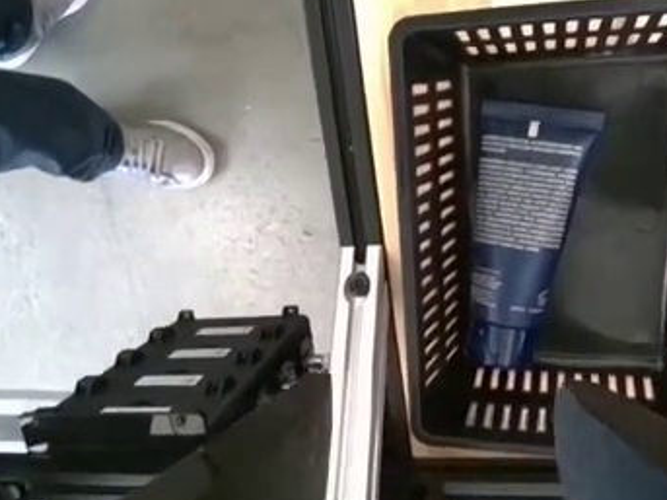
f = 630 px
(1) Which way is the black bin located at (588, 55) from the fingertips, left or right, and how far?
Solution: Right: 6.4 centimetres
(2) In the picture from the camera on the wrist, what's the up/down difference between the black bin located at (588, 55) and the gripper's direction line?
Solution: Up: 5.5 centimetres
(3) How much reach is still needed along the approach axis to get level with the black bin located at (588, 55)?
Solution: 15.0 centimetres
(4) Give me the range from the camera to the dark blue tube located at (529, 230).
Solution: 24.2 centimetres
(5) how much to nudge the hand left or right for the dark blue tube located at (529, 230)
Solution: Right: 4.5 centimetres
